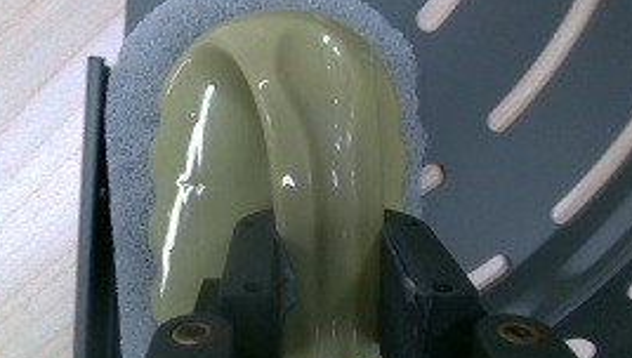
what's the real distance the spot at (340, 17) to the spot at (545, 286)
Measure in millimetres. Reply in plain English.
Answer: Around 122 mm.
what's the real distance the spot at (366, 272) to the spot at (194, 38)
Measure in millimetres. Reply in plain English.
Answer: Around 60 mm.
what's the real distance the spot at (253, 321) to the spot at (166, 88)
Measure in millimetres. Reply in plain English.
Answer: Around 52 mm.
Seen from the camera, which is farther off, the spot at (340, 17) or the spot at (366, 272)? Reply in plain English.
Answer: The spot at (340, 17) is deeper.
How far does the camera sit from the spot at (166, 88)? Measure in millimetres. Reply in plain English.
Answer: The depth is 101 mm.
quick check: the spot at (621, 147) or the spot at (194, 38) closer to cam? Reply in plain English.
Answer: The spot at (194, 38), by the look of it.
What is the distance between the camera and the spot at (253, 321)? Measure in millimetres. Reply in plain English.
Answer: Roughly 72 mm from the viewpoint.
